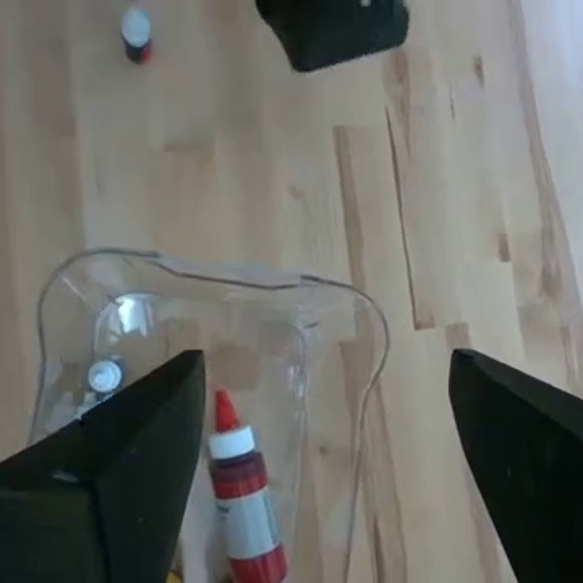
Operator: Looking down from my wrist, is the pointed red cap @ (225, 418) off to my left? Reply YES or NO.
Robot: YES
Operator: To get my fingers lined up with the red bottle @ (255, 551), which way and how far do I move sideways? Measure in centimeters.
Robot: Around 3.2 cm left.
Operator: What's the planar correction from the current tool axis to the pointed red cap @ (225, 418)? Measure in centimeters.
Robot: Move the gripper 5.1 cm left and 13.4 cm down.
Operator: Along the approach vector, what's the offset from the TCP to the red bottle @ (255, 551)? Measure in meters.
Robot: 0.140 m more.
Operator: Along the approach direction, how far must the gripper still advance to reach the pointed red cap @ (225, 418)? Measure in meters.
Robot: 0.180 m from the fingertips.
